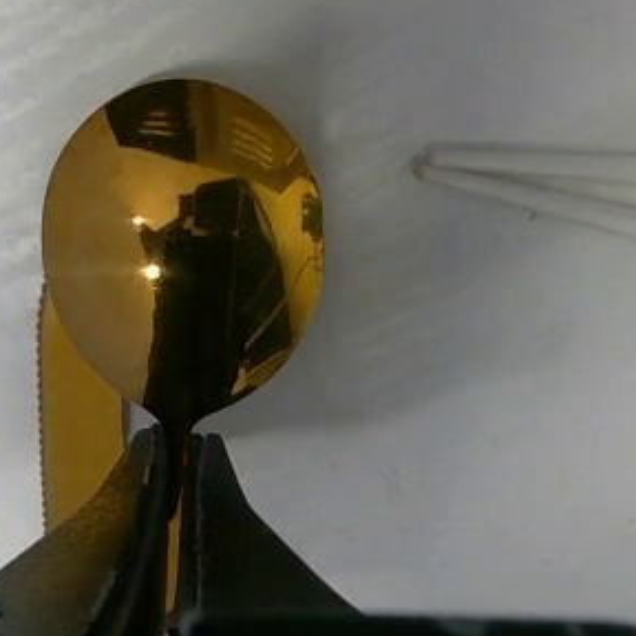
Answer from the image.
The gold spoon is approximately 4.3 centimeters in width.
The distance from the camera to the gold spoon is 11.9 centimeters.
